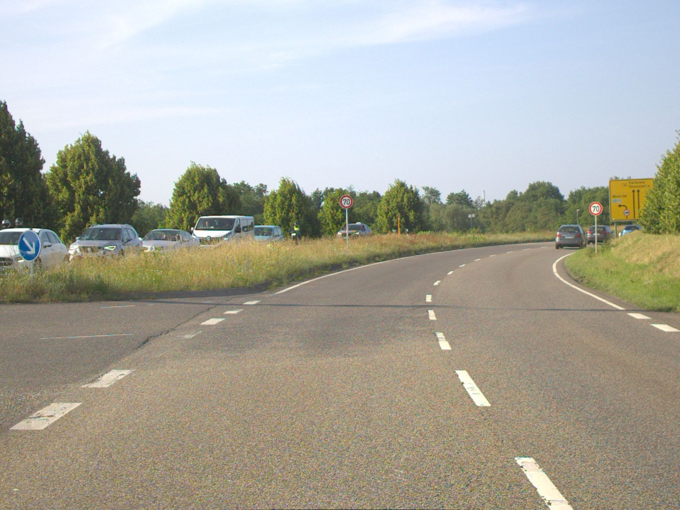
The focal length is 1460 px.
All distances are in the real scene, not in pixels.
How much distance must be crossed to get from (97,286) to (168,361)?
12.8 metres

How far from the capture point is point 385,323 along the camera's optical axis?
76.2 feet

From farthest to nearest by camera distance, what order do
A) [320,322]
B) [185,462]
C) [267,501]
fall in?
[320,322], [185,462], [267,501]

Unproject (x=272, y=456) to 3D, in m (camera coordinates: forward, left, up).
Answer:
(9.69, 0.45, -1.33)

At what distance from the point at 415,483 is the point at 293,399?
14.0 feet

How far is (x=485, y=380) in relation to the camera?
1477cm

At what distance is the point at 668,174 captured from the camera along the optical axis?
250 feet

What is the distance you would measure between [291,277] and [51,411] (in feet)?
88.9

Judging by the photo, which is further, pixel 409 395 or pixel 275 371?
pixel 275 371

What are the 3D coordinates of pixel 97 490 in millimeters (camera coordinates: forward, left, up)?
(8440, 1402, -1356)

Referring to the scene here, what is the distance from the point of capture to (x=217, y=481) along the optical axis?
28.8 feet

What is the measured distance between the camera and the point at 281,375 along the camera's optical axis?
14.9 meters

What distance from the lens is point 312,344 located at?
1892 cm

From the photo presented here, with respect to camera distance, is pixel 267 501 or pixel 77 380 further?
pixel 77 380

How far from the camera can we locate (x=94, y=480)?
881 centimetres

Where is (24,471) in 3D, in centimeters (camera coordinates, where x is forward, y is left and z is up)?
(909, 197, -134)

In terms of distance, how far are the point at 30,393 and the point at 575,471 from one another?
5.79 m

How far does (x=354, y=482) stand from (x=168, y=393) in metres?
4.71

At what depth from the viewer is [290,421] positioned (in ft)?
37.5

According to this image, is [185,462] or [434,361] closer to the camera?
[185,462]

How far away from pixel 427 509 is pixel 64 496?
2.05m

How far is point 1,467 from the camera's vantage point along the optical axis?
30.2 ft

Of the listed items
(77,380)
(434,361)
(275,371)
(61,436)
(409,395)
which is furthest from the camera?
(434,361)
